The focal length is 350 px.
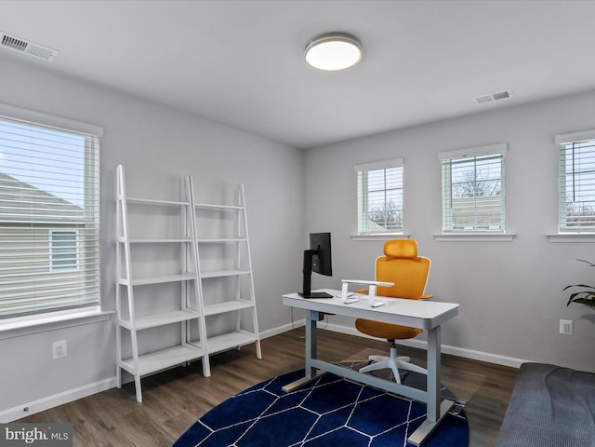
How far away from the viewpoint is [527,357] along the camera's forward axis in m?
3.21

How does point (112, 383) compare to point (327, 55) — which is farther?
point (112, 383)

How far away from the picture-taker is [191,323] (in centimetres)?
346

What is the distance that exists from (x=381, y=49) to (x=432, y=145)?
1.77m

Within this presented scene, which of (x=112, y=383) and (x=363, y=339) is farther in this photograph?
(x=363, y=339)

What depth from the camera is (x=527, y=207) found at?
3.24m

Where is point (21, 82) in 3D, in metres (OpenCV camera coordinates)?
(-1.94, -0.99, 2.47)

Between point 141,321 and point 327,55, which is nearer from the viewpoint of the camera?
point 327,55

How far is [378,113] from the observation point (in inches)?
138

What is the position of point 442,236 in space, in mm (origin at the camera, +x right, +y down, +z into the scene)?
(1536, 133, 3703)

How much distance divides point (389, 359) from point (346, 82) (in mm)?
2309

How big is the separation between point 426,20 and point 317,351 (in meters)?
3.09

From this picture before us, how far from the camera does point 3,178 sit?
2.41 meters

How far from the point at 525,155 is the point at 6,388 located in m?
4.52

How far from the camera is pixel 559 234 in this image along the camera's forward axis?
10.1 feet

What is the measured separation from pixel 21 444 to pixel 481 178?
416 centimetres

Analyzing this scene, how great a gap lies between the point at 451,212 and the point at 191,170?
2.74 meters

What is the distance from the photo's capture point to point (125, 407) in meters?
2.52

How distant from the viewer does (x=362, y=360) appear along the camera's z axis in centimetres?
342

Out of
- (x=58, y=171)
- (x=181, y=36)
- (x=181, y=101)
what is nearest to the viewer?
(x=181, y=36)

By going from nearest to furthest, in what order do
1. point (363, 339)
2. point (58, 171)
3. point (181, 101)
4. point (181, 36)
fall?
1. point (181, 36)
2. point (58, 171)
3. point (181, 101)
4. point (363, 339)

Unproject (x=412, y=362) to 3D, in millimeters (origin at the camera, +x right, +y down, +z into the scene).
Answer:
(1100, 1332, 3361)

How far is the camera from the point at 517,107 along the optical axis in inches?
130
